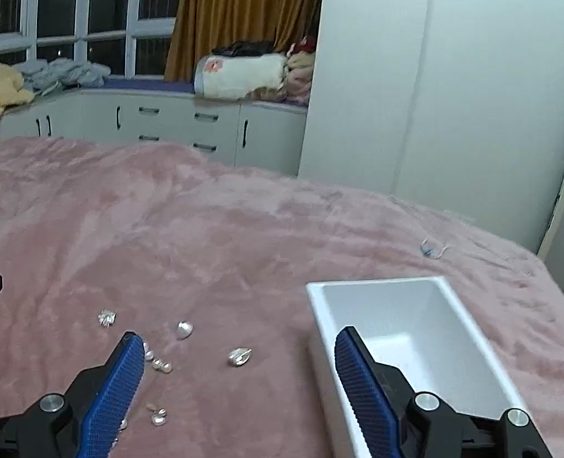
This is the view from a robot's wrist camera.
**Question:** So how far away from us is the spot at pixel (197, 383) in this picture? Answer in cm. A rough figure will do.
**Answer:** The spot at pixel (197, 383) sits about 33 centimeters away.

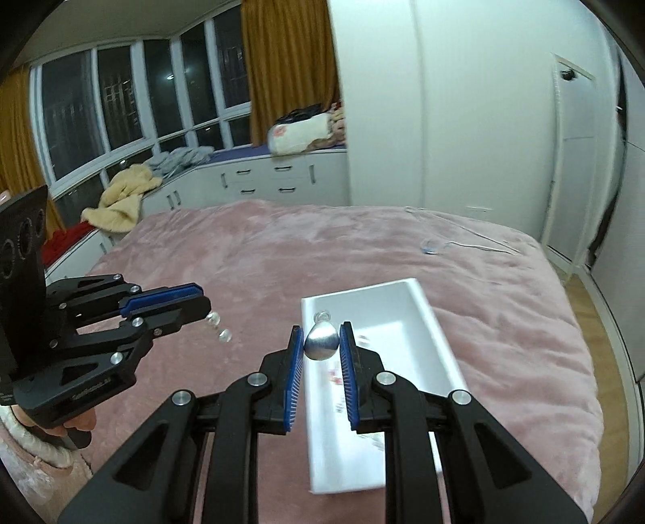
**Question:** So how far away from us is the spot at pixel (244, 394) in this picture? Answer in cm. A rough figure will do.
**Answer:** The spot at pixel (244, 394) sits about 7 centimeters away.

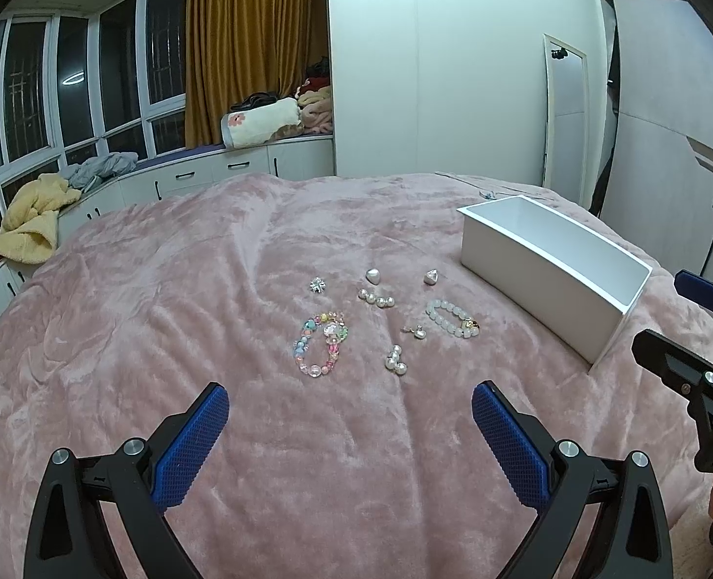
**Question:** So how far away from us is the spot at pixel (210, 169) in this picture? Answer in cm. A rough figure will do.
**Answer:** The spot at pixel (210, 169) sits about 152 centimeters away.

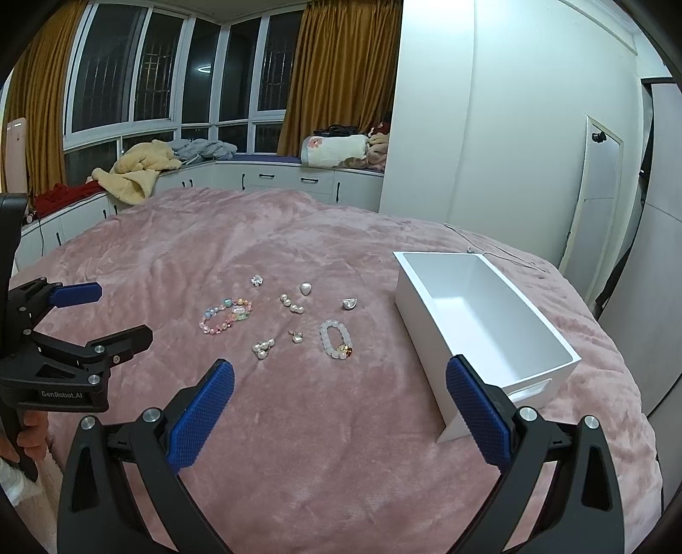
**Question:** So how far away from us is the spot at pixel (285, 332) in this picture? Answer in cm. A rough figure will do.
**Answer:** The spot at pixel (285, 332) sits about 37 centimeters away.

